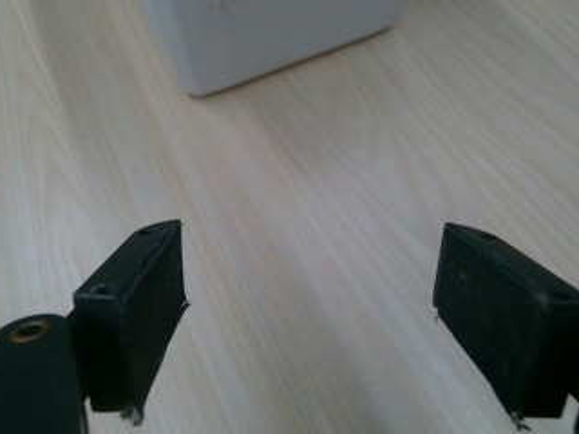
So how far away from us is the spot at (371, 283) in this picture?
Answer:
206 mm.
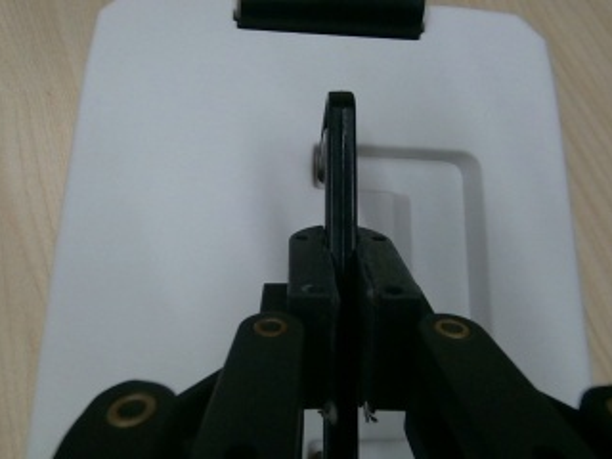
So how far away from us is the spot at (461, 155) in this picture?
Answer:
150 mm.
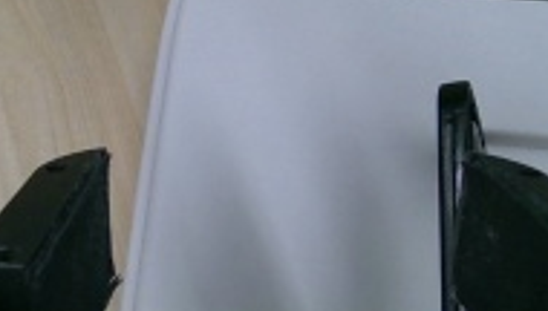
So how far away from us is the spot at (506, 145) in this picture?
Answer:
182 mm.
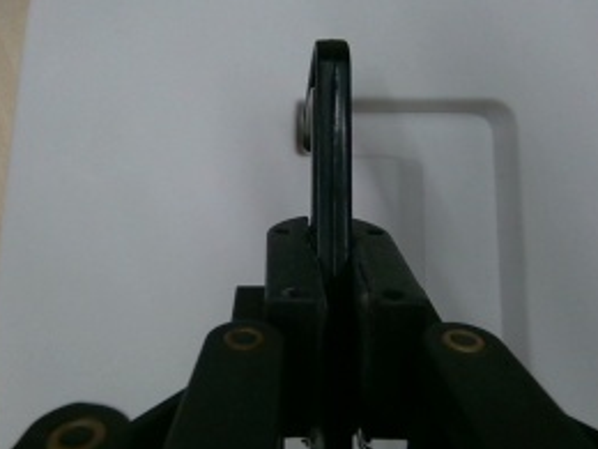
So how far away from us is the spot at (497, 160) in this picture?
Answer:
140 mm.
